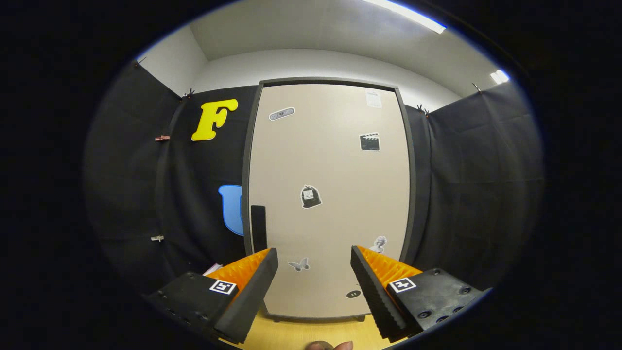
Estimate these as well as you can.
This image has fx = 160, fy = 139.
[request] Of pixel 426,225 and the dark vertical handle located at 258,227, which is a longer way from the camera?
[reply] Pixel 426,225.
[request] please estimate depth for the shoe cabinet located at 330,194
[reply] 11.8 inches.
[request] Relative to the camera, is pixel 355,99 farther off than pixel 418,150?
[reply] No.
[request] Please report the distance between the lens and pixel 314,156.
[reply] 11.9 inches.
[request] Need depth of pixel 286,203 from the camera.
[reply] 11.7 inches.
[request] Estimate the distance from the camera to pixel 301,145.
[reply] 12.0 inches.
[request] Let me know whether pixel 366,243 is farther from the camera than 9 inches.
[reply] Yes.
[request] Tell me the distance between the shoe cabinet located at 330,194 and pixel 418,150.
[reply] 35.2 inches.
